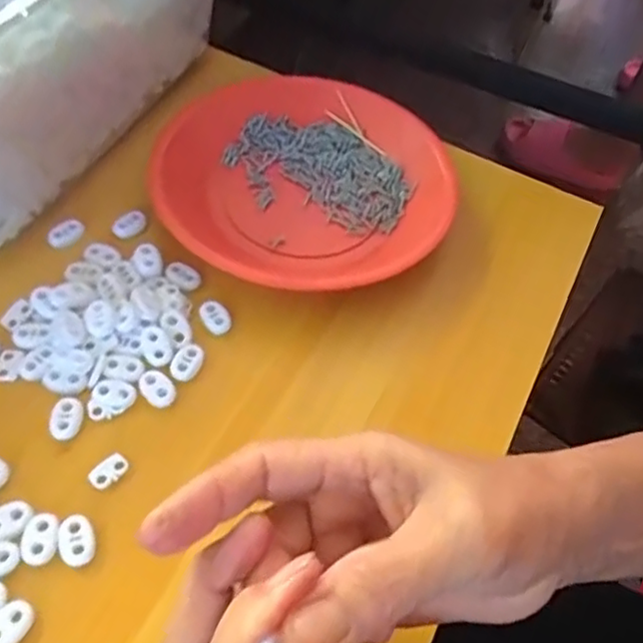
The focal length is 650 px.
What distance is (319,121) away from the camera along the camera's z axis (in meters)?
0.48

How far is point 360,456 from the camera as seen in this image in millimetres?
227

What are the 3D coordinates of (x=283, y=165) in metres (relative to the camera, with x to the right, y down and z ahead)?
(-0.027, -0.110, 0.455)

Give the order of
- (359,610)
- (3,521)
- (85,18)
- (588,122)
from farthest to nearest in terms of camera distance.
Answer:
1. (588,122)
2. (85,18)
3. (3,521)
4. (359,610)

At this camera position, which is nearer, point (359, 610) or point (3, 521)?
point (359, 610)

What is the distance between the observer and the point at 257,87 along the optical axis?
480 millimetres

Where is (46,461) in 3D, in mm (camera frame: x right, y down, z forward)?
(-135, 69, 319)

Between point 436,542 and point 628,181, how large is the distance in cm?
124.8

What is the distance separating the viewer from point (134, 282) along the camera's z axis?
380 millimetres

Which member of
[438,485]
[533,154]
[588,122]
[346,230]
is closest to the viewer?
[438,485]

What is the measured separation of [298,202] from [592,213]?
214 millimetres

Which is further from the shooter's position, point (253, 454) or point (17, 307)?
point (17, 307)

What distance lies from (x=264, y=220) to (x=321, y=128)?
0.10 meters

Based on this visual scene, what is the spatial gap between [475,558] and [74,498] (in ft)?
0.65

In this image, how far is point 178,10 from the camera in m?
0.45

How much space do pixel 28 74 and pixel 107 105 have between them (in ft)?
0.27

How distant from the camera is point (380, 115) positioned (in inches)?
18.54

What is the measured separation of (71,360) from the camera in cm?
34.6

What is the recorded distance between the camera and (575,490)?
241 millimetres

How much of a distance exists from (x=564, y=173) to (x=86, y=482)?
121.0 centimetres

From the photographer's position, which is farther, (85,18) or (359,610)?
(85,18)

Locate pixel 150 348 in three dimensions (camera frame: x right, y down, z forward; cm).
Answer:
(-9.4, 1.5, 35.6)

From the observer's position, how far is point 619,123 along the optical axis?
2.070 ft
